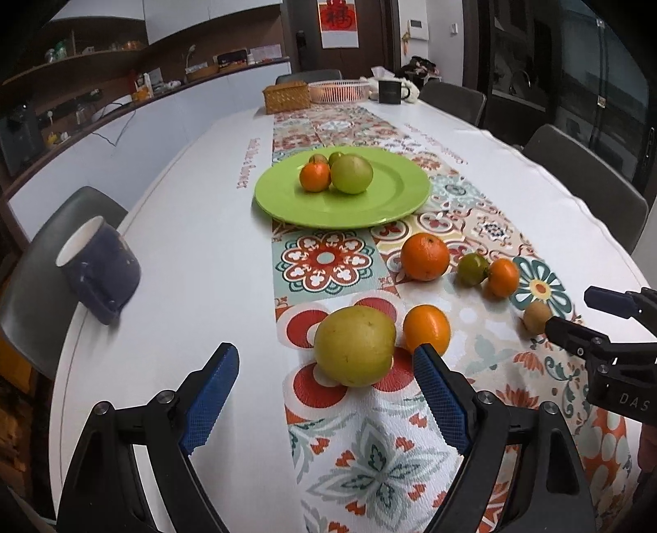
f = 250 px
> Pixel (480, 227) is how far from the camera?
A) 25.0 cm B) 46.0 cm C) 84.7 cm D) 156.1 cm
A
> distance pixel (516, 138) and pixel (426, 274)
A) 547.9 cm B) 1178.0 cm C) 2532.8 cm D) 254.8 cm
D
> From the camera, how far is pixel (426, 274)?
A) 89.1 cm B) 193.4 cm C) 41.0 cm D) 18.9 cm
D
